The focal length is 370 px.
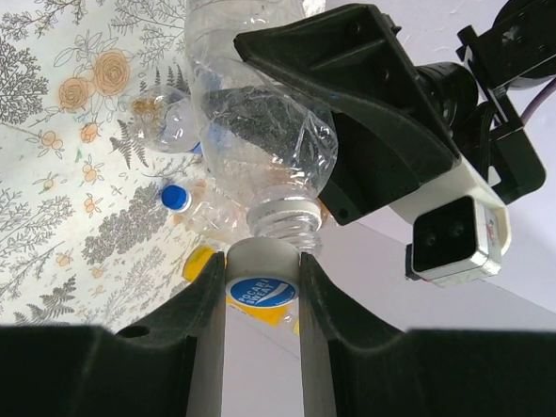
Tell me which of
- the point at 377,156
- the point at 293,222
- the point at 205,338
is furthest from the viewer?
the point at 377,156

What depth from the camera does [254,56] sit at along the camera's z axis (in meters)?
0.163

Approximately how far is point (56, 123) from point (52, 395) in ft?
1.078

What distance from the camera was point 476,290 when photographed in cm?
90.2

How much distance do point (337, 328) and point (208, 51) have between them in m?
0.148

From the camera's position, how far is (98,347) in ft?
0.118

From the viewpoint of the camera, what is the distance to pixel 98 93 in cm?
32.4

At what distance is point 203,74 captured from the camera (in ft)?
0.573

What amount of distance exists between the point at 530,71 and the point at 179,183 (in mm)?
392

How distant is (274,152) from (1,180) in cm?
24.1

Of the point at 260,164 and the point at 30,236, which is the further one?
the point at 30,236

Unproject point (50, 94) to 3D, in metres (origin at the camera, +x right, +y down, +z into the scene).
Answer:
(-0.179, -0.090, 0.286)

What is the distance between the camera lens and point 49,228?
0.338 metres

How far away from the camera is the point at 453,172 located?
8.29 inches

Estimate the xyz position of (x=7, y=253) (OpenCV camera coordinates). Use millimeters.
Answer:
(-234, 39, 309)

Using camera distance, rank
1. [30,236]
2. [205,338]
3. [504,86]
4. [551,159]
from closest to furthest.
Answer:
[205,338]
[504,86]
[30,236]
[551,159]

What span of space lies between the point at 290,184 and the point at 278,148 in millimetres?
17

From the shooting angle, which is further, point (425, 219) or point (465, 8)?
point (465, 8)

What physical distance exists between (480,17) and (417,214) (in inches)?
20.80

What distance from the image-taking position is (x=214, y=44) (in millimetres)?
175

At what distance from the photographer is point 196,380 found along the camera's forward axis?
0.066 metres

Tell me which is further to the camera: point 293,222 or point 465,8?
point 465,8

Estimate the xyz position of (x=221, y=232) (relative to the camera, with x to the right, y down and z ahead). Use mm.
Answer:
(-103, 43, 672)
